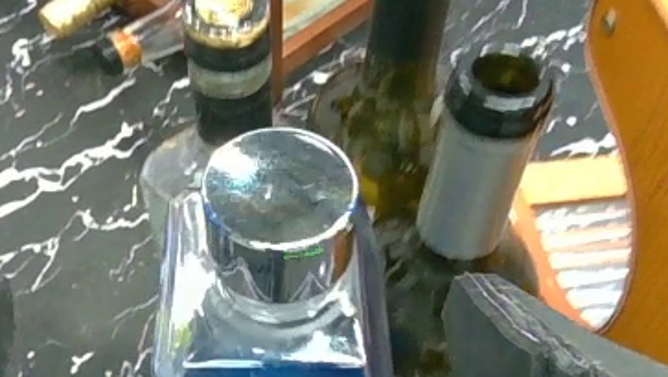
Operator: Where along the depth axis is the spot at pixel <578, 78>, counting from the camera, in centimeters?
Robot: around 64.3 cm
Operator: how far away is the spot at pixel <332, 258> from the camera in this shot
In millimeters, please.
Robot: around 170 mm
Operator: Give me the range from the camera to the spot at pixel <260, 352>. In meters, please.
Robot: around 0.180 m
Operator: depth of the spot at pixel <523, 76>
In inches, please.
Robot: around 8.8 in
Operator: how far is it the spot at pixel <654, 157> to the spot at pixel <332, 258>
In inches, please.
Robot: around 4.1 in
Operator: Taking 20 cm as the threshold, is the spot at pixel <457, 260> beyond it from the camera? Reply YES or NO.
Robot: YES
